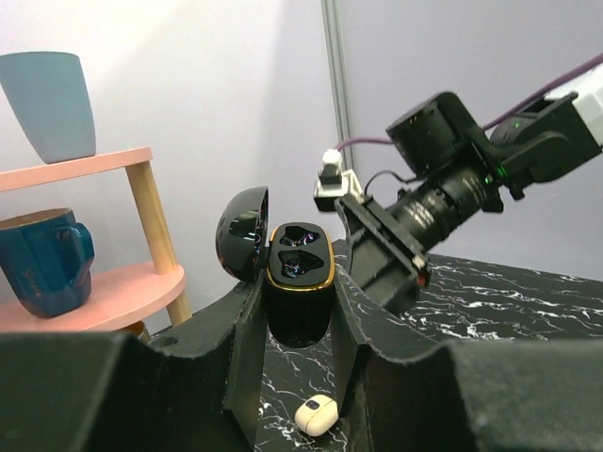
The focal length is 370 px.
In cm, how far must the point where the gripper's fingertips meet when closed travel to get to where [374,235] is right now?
17.9

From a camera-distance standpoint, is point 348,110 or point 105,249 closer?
point 105,249

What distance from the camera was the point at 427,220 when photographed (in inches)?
13.18

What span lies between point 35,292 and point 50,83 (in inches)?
8.68

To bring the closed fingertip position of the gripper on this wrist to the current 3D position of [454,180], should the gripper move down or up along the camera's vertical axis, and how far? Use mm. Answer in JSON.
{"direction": "up", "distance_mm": 65}

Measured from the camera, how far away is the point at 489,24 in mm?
714

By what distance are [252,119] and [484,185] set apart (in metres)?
0.607

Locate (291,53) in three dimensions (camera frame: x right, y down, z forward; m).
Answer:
(-0.028, -0.430, 0.892)

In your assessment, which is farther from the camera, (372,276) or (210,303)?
(210,303)

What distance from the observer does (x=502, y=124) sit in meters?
0.360

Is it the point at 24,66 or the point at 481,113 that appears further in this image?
the point at 481,113

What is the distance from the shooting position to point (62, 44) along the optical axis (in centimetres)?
57.3

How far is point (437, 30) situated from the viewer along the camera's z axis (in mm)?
785

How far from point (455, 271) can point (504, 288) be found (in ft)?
0.368

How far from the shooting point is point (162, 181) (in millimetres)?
711

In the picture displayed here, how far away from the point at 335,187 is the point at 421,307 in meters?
0.387

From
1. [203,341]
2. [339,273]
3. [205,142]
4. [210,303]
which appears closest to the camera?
[203,341]

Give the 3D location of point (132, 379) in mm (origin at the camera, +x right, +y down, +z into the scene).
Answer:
(-15, 13, 32)

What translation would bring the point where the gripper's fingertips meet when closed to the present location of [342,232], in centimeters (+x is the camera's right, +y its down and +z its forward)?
(12.2, -1.1, 96.4)

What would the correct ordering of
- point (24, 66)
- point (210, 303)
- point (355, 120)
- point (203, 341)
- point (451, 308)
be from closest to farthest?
point (203, 341), point (24, 66), point (451, 308), point (210, 303), point (355, 120)

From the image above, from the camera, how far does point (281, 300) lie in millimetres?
117

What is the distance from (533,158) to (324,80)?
76.3 cm

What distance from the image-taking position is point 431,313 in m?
0.651

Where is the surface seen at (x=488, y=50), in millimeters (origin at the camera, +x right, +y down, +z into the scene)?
(373, -360, 730)

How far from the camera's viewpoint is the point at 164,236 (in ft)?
1.584

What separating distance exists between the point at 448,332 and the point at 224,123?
1.962 ft

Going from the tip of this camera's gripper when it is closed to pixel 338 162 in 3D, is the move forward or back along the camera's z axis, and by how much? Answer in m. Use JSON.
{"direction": "forward", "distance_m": 0.236}
